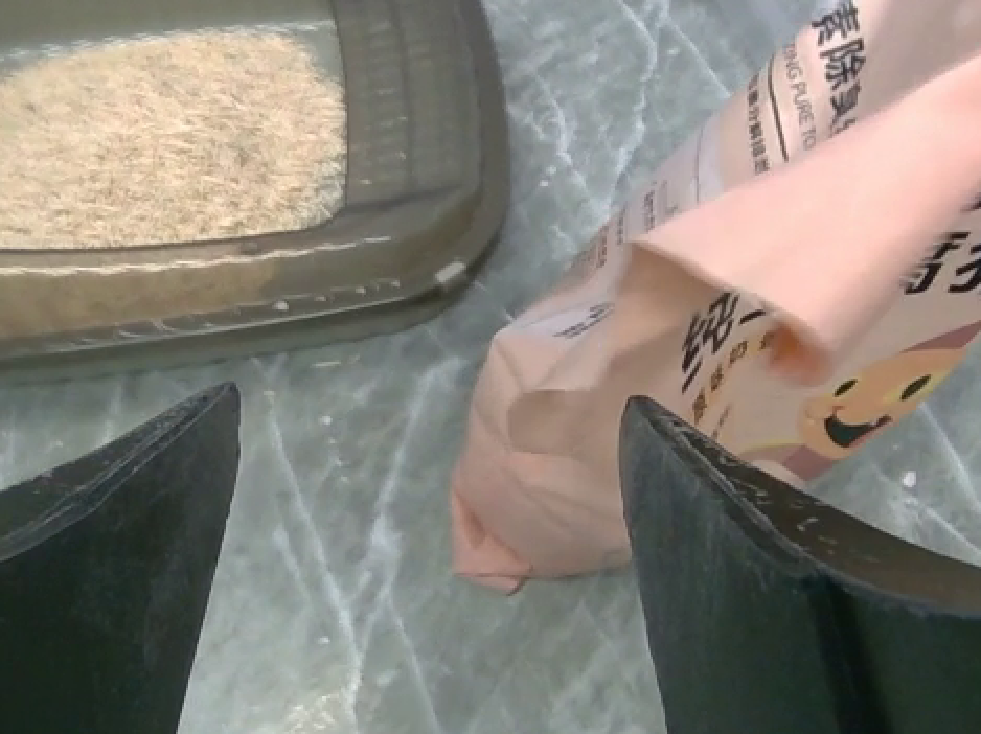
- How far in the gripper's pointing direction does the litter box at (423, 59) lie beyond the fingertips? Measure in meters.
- About 0.257 metres.
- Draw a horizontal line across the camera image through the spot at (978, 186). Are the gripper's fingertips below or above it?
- Below.
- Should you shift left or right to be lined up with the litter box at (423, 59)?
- Left.
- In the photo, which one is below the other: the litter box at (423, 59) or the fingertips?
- The fingertips.
